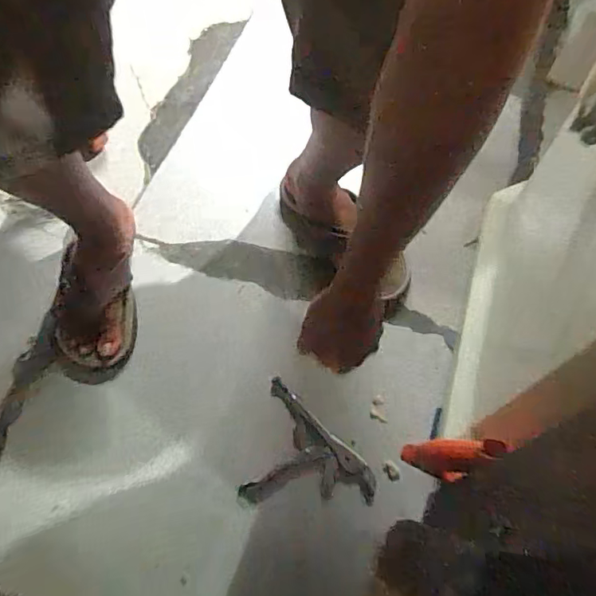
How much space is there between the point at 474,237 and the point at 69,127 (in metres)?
0.595

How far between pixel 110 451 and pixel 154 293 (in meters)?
0.229

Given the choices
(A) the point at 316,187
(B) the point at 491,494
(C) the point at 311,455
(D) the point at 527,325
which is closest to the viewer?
(B) the point at 491,494

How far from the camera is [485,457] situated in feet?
1.613

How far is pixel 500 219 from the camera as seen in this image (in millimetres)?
773

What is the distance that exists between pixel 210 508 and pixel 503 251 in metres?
0.531

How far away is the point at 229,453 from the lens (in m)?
0.660

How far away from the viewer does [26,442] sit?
2.119ft

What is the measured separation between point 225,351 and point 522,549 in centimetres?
44.0

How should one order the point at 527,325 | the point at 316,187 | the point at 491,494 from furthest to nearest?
1. the point at 316,187
2. the point at 527,325
3. the point at 491,494

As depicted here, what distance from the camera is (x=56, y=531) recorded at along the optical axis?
24.06 inches

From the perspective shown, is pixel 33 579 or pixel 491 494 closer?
pixel 491 494

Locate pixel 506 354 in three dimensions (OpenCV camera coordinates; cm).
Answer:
(24.2, 6.6, 59.1)

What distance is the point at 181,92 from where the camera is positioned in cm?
93.5

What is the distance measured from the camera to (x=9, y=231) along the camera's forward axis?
2.530 feet

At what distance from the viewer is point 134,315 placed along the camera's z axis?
72.7cm

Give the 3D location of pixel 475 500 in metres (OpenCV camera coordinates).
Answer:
(0.169, 0.194, 0.486)

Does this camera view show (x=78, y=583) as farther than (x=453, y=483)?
Yes

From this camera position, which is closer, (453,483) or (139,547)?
(453,483)

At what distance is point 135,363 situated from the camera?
0.718 metres

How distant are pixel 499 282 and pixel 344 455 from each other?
31.3 centimetres

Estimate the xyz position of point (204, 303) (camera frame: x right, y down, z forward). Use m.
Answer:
(-0.139, 0.009, 0.754)

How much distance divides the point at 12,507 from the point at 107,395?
0.167 m
